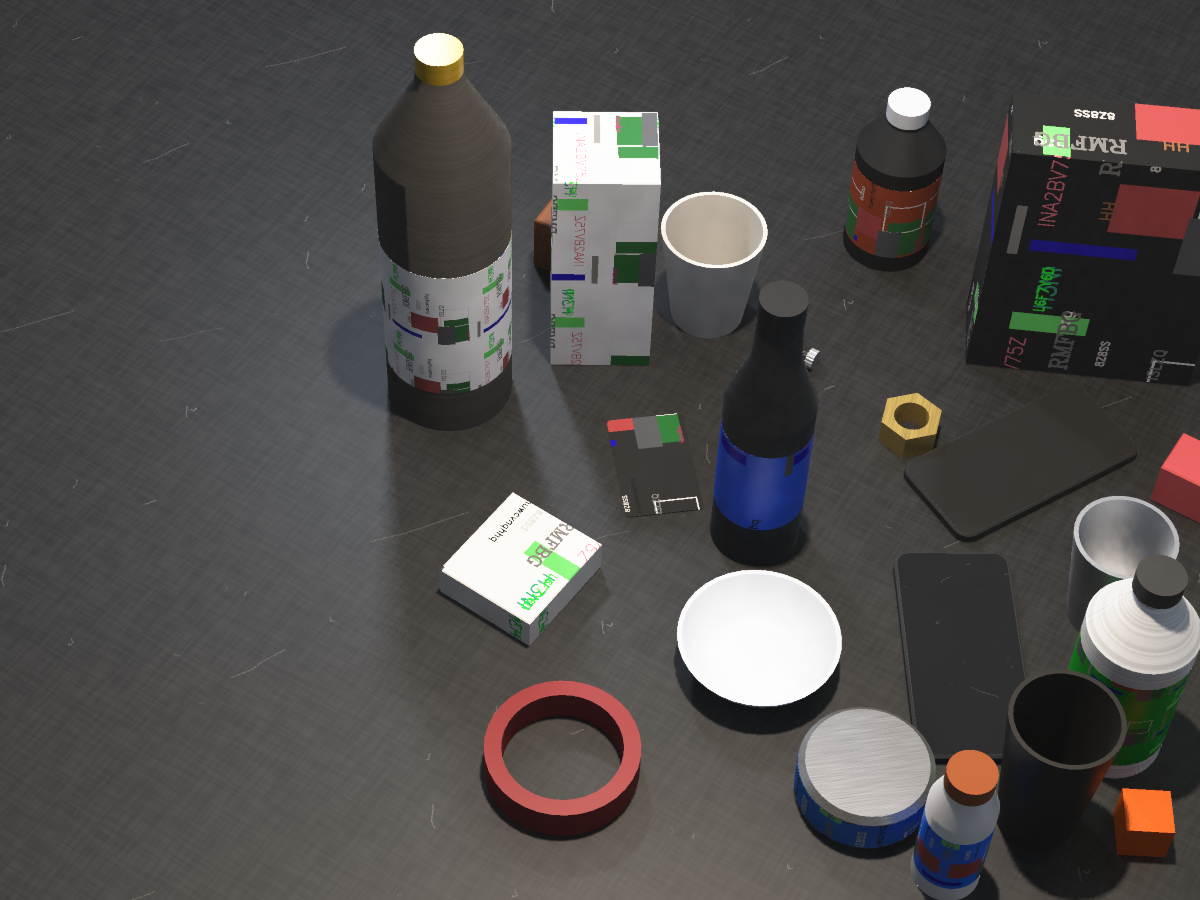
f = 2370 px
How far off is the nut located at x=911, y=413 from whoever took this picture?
1.67 meters

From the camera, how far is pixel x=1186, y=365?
1.68 meters

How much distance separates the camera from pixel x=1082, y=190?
1.56 meters

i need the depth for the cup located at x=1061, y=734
1.44 meters

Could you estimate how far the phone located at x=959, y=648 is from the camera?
1.54 meters

